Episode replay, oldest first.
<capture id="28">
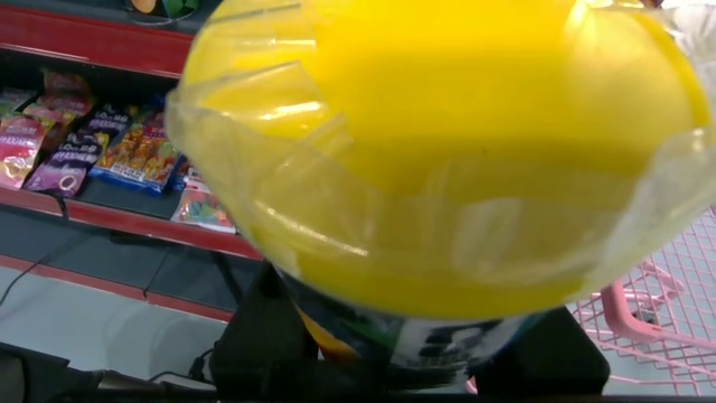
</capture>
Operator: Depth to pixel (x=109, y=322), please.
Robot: Roughly 107.5 cm
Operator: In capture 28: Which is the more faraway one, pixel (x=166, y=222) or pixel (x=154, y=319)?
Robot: Pixel (x=154, y=319)
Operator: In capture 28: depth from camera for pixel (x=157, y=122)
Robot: Roughly 79.1 cm
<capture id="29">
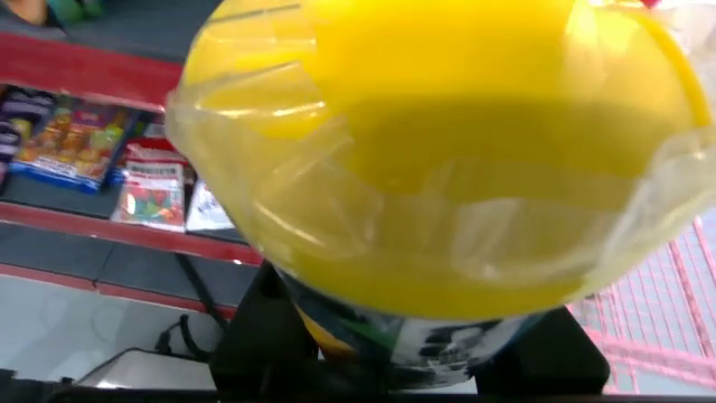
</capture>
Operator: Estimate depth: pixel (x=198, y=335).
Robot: Roughly 100.6 cm
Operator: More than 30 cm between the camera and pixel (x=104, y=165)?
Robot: Yes
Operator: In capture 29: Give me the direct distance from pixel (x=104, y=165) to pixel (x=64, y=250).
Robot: Roughly 52.5 cm
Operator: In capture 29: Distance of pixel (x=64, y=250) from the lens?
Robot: Roughly 100.8 cm
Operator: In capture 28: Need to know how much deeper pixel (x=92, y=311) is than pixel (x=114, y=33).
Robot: Roughly 74.4 cm
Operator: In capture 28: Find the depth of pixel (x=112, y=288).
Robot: Roughly 106.6 cm
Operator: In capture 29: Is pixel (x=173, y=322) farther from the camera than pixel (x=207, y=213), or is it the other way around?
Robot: Pixel (x=173, y=322)
